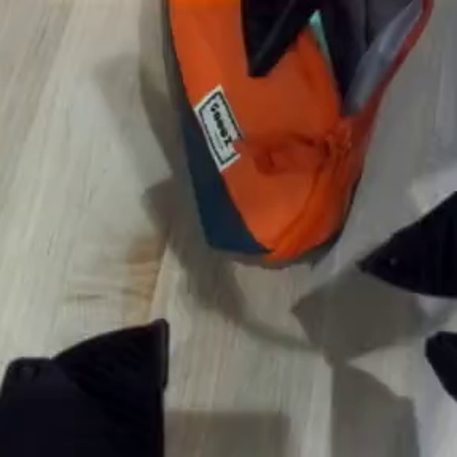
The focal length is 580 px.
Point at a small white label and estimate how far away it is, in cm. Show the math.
Pixel: (214, 112)
Endpoints: (206, 96), (233, 161)
Apparent span = √((233 − 206)² + (161 − 96)²) = 70 px
Real span ≈ 3.6 cm
Distance from the camera = focal length × real span / apparent span = 580 × 3.6 / 70 = 29.8 cm
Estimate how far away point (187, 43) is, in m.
0.29
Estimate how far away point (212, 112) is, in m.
0.29
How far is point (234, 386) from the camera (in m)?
0.30
